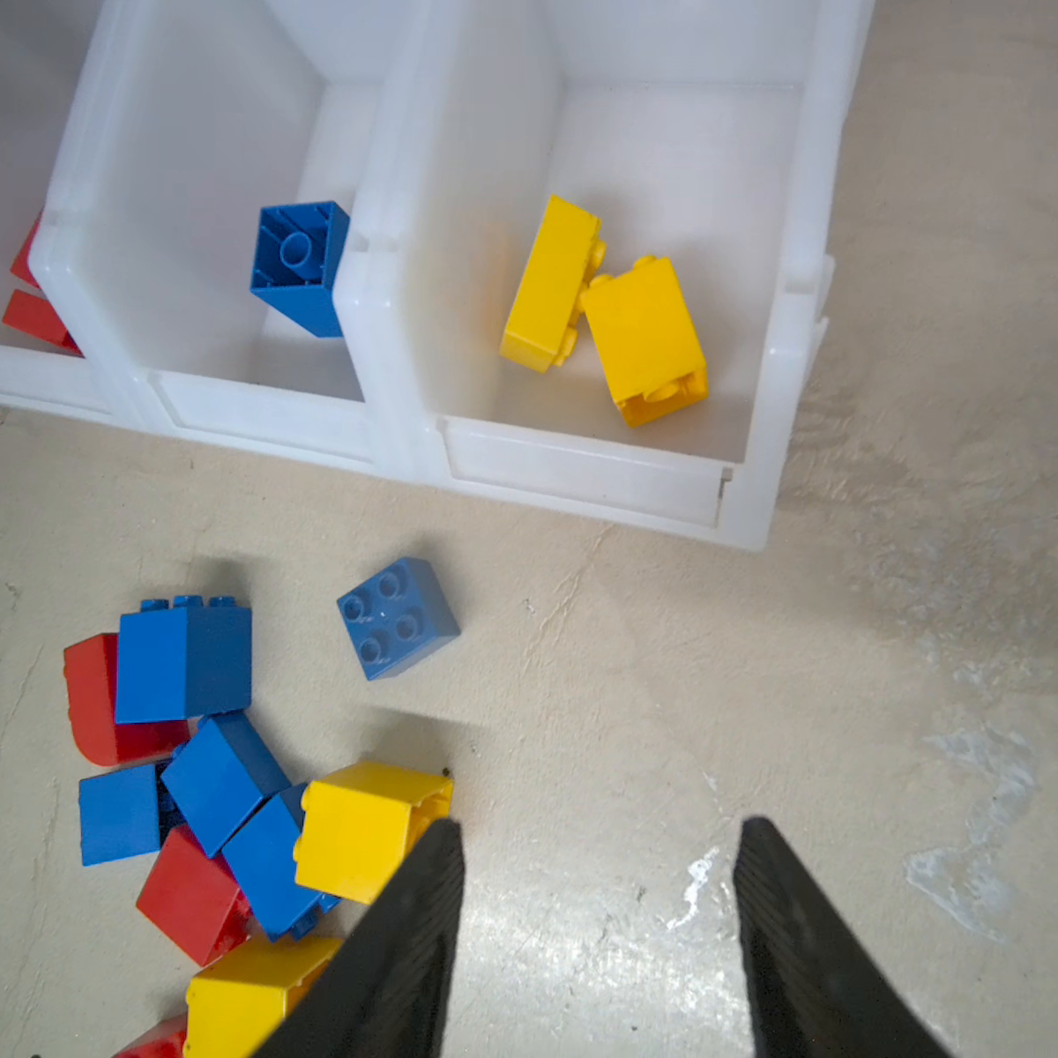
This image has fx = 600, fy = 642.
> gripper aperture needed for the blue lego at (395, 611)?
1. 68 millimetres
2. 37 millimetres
2.
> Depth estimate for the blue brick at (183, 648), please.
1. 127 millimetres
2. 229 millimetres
2.
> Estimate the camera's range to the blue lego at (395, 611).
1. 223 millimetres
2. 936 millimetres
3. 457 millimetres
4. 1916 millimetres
1.
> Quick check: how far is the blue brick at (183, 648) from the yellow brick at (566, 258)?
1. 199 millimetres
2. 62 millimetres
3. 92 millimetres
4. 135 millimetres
1.
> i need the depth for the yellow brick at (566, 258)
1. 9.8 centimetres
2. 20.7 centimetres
2.
